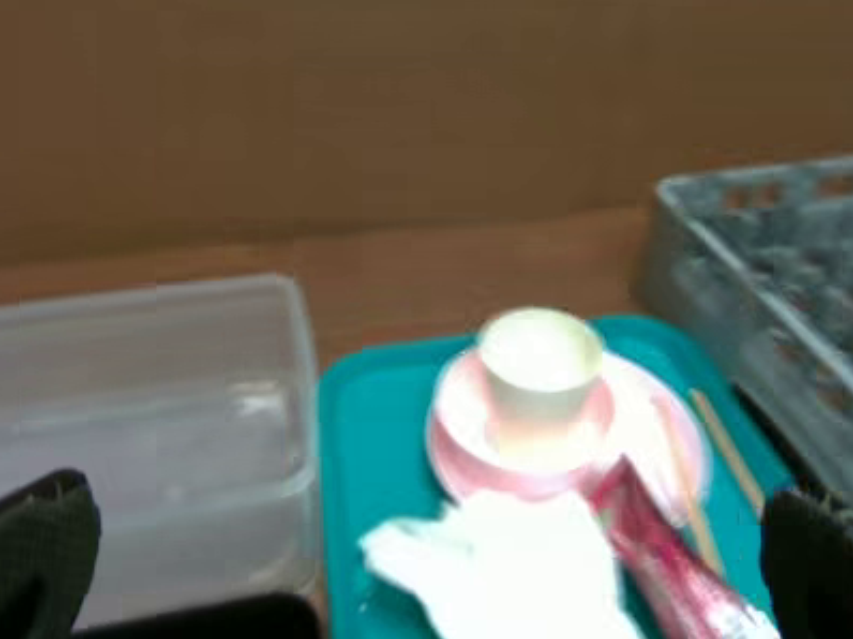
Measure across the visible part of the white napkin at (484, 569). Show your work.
Real size: about 14.0 cm
Endpoints: (369, 569), (618, 569)
Apparent size = 618 - 369 = 249 px
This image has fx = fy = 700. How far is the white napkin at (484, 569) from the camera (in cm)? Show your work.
Distance from the camera = focal length * real size / apparent size = 700 * 14.0 / 249 = 39.4 cm
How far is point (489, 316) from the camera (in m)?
0.621
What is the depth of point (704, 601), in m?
0.371
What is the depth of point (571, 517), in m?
0.427
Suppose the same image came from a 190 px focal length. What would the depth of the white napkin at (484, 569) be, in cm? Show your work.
Distance from the camera = focal length * real size / apparent size = 190 * 14.0 / 249 = 10.7 cm
